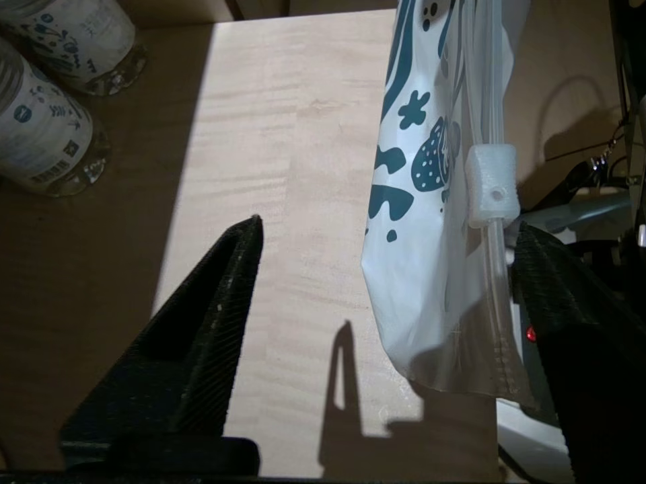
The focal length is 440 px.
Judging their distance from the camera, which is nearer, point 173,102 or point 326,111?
point 326,111

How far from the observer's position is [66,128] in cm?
28.7

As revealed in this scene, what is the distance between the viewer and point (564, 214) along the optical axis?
722mm

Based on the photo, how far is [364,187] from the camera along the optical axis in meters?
0.275

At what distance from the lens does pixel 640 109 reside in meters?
0.396

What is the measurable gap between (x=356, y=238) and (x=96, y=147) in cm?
19.2

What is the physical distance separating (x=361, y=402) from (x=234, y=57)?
26.3 cm

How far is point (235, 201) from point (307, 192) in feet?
0.160

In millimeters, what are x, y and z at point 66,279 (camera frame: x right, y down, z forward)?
(-169, 25, 302)

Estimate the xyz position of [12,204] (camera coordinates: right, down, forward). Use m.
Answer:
(-0.225, -0.028, 0.334)

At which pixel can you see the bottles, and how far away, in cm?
(5, 121), 25.4 cm

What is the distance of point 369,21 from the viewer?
1.051ft

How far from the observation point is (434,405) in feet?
0.737

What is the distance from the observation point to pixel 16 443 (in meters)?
0.269

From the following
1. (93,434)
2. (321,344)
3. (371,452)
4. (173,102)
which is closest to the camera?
(93,434)

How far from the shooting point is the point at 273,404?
243 millimetres

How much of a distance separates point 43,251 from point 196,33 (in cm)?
19.9

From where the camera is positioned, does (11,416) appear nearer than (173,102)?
Yes
